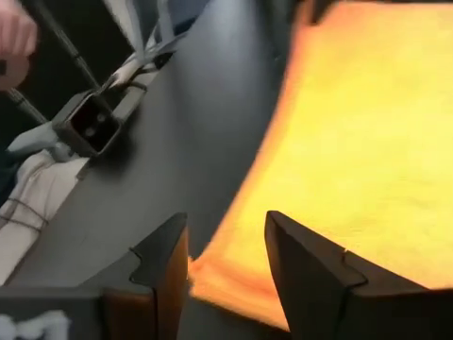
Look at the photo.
Tell me the distance between the camera and the orange microfiber towel seen at x=375, y=166. Tell me briefly.
=> Roughly 16 centimeters.
What translation, sideways and vertical only, points the jaws at the orange microfiber towel seen at x=375, y=166? Answer in a sentence.
=> The offset is 8 centimeters to the right and 0 centimeters up.
